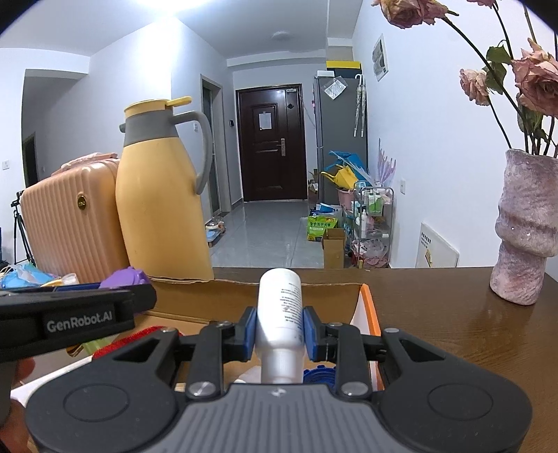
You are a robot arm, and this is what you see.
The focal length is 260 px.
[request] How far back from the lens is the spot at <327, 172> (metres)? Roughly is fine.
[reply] 2.6 m
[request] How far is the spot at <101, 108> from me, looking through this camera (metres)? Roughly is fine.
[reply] 2.2 m
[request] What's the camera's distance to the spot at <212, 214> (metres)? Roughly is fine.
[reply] 3.7 m
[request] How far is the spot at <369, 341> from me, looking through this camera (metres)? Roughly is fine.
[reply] 0.1 m
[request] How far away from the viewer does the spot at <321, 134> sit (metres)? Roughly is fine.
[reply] 2.6 m
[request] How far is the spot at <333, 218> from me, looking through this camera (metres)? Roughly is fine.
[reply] 2.6 m
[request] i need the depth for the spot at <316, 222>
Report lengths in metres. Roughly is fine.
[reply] 2.6 m
